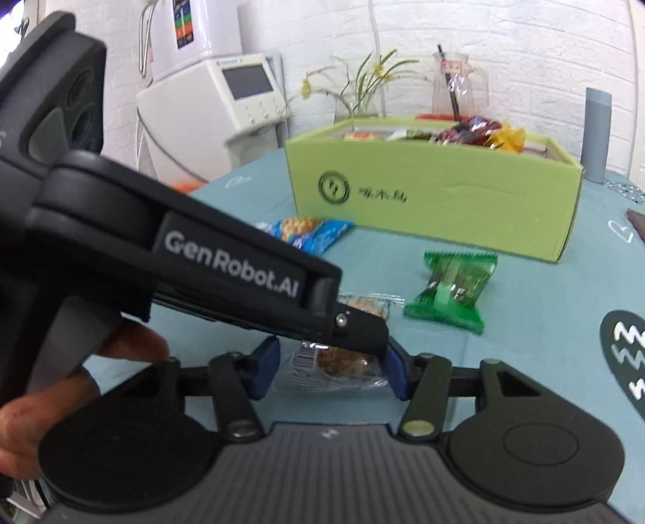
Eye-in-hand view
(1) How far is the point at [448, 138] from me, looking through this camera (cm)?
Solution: 25.4
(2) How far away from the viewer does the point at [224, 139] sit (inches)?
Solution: 26.4
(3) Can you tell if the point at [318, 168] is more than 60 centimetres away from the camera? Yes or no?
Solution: No.
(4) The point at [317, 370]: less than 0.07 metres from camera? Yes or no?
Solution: No.
